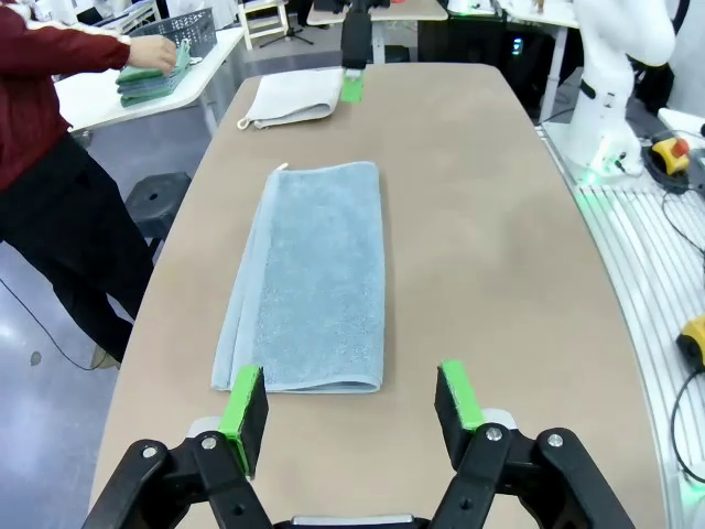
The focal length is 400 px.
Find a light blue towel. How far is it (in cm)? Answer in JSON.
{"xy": [315, 270], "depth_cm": 47.6}
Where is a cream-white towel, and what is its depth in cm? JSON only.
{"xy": [292, 100], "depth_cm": 71.8}
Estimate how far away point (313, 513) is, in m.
0.31
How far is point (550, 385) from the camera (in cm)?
36.0
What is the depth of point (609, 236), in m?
0.65
